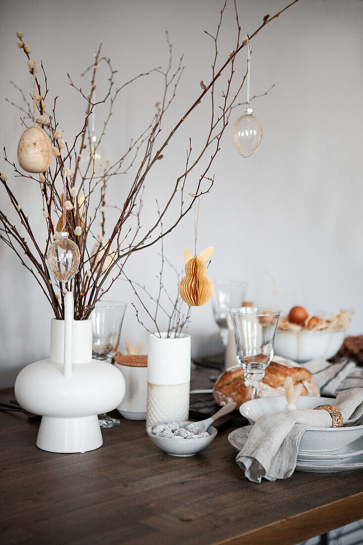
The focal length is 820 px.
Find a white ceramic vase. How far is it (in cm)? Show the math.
Location: (70, 390)
Edge pixels: (66, 451), (71, 294)
Apparent span = sqrt((71 - 66)**2 + (451 - 294)**2) = 157 px
Physical span ~ 23.2 cm
Distance = focal length * physical span / apparent span = 820 * 23.2 / 157 = 121.2 cm
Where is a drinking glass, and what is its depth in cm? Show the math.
Location: (107, 340)
Edge pixels: (105, 427), (107, 300)
Apparent span = sqrt((107 - 105)**2 + (427 - 300)**2) = 127 px
Physical span ~ 21.2 cm
Distance = focal length * physical span / apparent span = 820 * 21.2 / 127 = 136.9 cm
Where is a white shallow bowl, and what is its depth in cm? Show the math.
Location: (311, 434)
Edge pixels: (247, 401), (355, 440)
Apparent span = sqrt((355 - 247)**2 + (440 - 401)**2) = 115 px
Physical span ~ 16.2 cm
Distance = focal length * physical span / apparent span = 820 * 16.2 / 115 = 115.5 cm
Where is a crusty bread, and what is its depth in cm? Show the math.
Location: (267, 384)
Edge pixels: (213, 390), (310, 375)
Apparent span = sqrt((310 - 213)**2 + (390 - 375)**2) = 98 px
Physical span ~ 17.1 cm
Distance = focal length * physical span / apparent span = 820 * 17.1 / 98 = 143.1 cm
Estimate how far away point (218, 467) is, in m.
1.171
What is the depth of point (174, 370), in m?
1.297
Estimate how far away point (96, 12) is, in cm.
166.7
